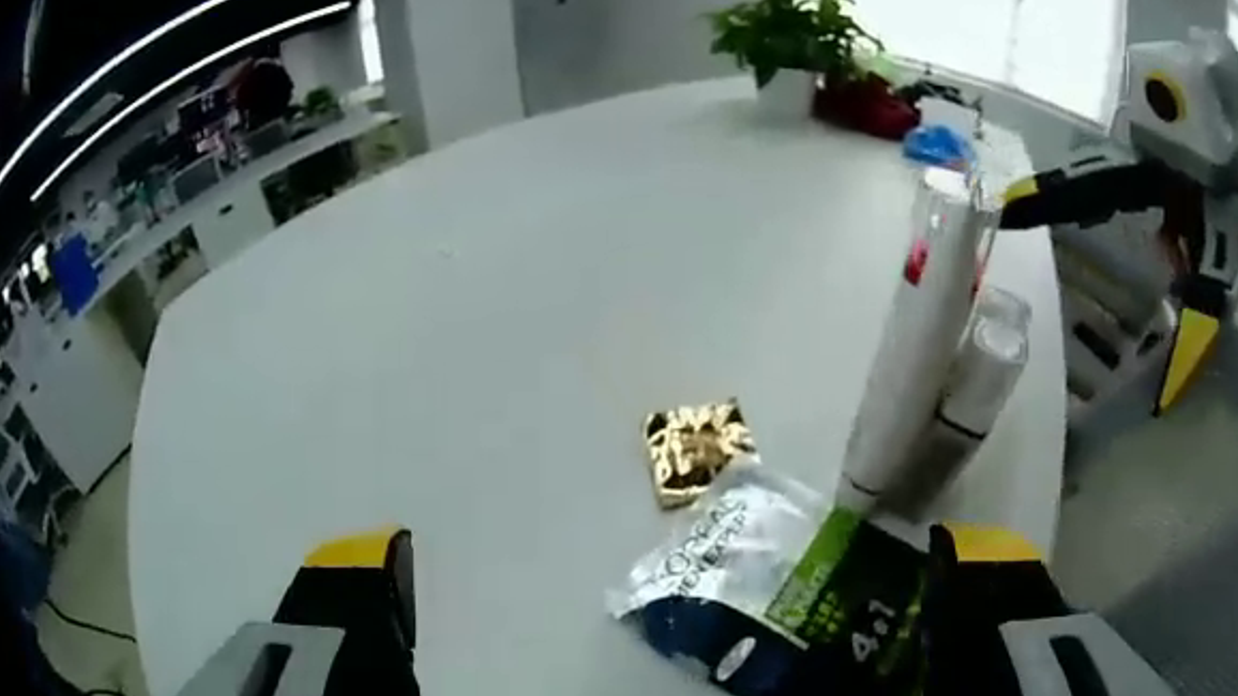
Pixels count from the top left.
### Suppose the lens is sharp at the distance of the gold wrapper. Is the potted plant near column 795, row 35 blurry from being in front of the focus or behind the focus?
behind the focus

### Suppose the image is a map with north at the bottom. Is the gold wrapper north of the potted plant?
yes

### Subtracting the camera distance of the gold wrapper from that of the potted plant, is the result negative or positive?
positive

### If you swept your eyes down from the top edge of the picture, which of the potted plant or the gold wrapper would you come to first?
the potted plant

